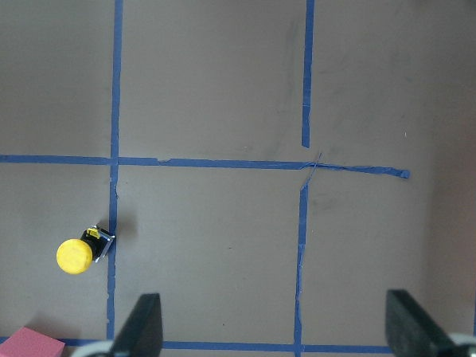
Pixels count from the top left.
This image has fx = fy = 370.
How far in front of the end effector tip, along its axis, is the pink cube at (27, 343)? (Unit: inches) Answer in a sentence.
Answer: The along-axis distance from the fingertips to the pink cube at (27, 343) works out to 10.2 inches.
is the pink cube at (27, 343) left of the jaws
Return a boolean.
Answer: true
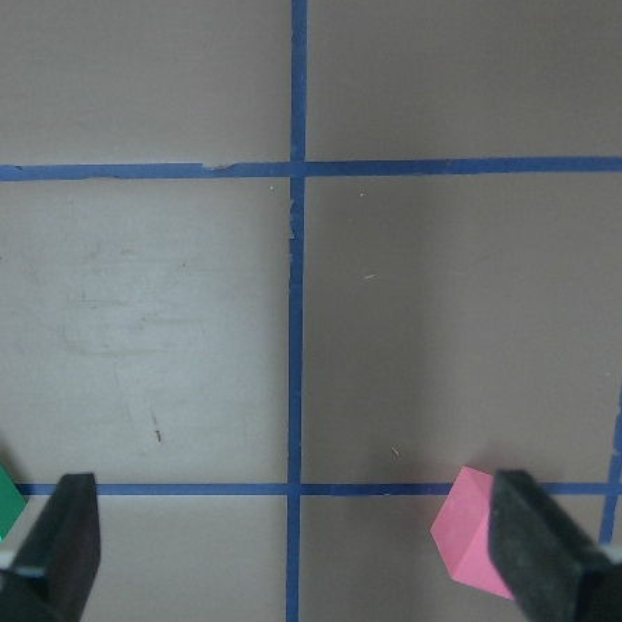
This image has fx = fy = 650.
How far in front of the end effector tip, along its axis, is the pink cube at (459, 529)? (Unit: inches) Answer in a sentence.
Answer: The along-axis distance from the fingertips to the pink cube at (459, 529) works out to 10.7 inches.
is the pink cube at (459, 529) left of the jaws
Return a boolean.
Answer: false
